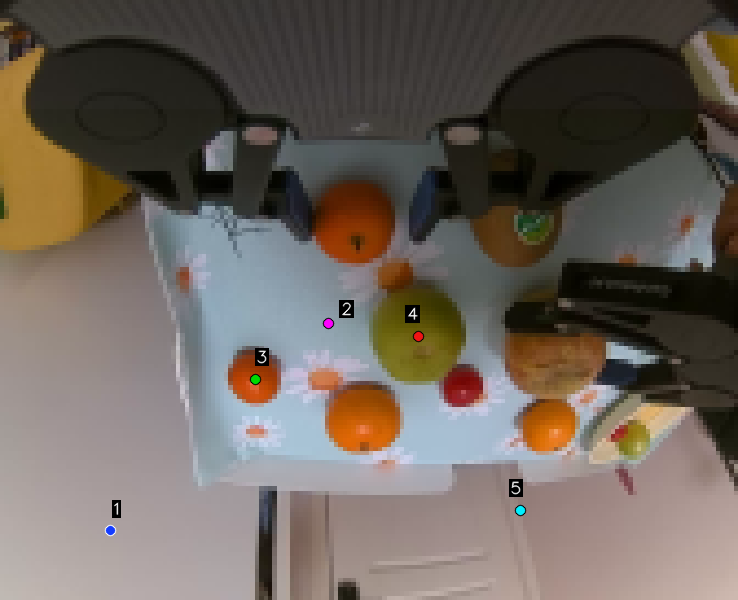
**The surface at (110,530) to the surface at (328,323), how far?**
From the surface at (110,530) to the surface at (328,323) it is 0.361 metres.

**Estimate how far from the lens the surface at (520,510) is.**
The surface at (520,510) is at a depth of 1.203 metres.

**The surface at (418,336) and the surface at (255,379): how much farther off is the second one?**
Relative to the surface at (418,336), the surface at (255,379) is further back by 0.041 metres.

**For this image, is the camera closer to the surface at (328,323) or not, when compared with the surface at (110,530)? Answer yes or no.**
yes

